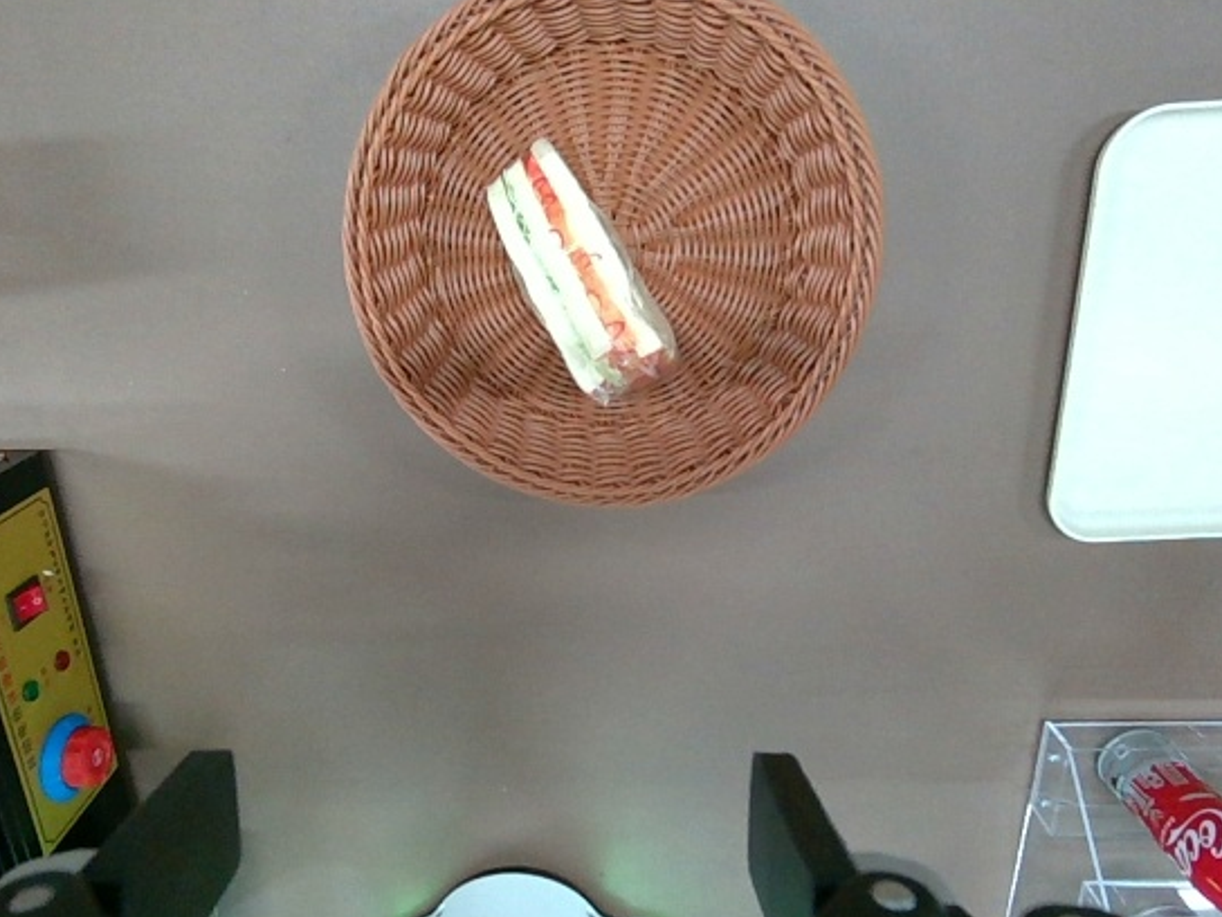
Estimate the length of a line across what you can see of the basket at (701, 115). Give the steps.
True size ~ 28.8 cm
Edge pixels: (344, 228), (879, 228)
Size in pixels = 879 - 344 = 535 px
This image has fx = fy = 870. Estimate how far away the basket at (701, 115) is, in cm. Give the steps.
Distance = focal length * true size / size in pixels = 870 * 28.8 / 535 = 46.8 cm
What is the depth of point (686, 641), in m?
0.624
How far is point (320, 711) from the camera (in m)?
0.660
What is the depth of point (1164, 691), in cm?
62.2
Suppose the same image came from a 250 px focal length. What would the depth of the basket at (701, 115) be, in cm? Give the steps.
Distance = focal length * true size / size in pixels = 250 * 28.8 / 535 = 13.5 cm
